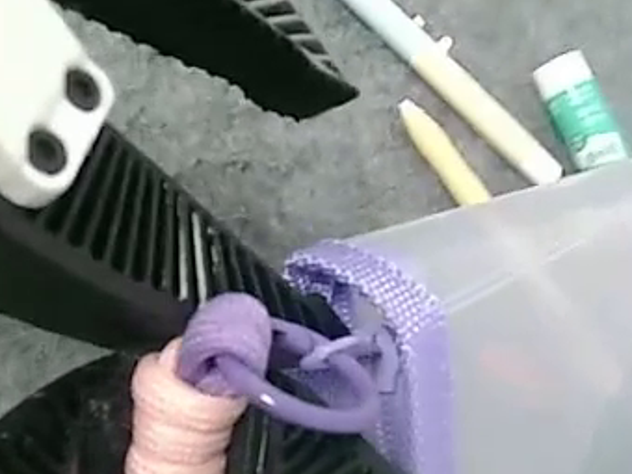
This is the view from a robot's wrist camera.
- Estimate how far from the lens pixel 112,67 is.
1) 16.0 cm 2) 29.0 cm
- 2
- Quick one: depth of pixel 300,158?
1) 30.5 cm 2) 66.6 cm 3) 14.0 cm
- 1
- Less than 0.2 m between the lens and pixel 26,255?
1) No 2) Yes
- 2
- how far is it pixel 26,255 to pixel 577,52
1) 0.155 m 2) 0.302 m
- 2
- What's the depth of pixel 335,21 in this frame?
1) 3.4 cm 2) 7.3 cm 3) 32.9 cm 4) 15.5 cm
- 3
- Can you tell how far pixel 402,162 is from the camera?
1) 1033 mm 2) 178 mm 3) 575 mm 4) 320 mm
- 4
